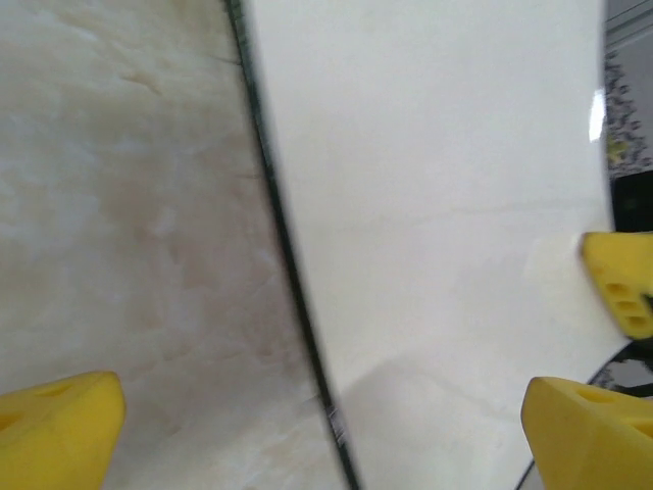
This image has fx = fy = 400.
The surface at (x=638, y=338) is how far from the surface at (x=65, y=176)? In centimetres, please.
My estimate is 34.3 centimetres.
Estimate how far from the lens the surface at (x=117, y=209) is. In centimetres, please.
The camera is 25.6 centimetres from the surface at (x=117, y=209).
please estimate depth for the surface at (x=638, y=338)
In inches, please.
It's roughly 8.7 inches from the lens.
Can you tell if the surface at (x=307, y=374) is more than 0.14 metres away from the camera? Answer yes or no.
yes
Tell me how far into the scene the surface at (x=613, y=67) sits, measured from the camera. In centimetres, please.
Depth: 62.6 centimetres.
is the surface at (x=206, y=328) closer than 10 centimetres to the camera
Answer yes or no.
no
